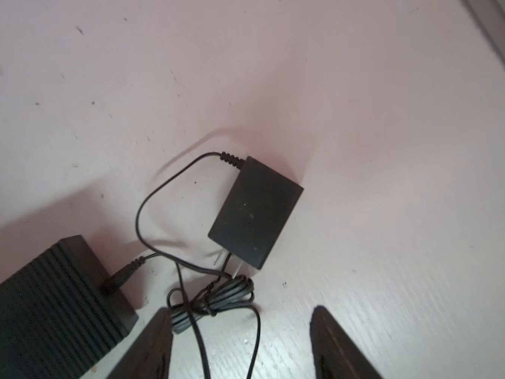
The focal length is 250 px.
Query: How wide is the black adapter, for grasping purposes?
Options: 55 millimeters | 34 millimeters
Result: 34 millimeters
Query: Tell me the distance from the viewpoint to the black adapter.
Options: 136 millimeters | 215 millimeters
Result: 136 millimeters
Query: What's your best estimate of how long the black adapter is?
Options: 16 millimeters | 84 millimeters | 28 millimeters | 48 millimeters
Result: 48 millimeters
